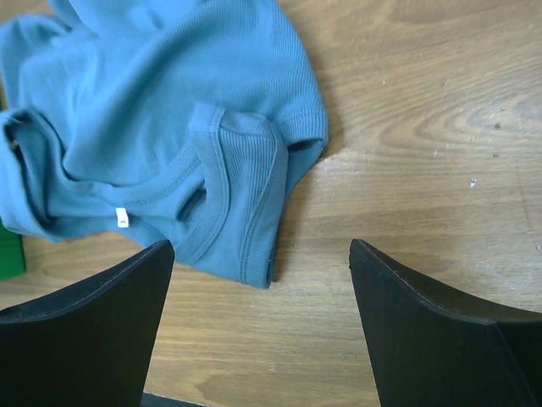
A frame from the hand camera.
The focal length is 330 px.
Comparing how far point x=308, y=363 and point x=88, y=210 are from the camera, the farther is point x=88, y=210.
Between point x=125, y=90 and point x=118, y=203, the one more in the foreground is point x=125, y=90.
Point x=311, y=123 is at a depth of 190 millimetres.
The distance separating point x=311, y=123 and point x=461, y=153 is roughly 83 millimetres.
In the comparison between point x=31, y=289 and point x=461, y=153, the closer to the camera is point x=461, y=153.
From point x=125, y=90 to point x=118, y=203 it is 96 millimetres.
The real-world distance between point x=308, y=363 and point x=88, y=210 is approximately 223 millimetres.
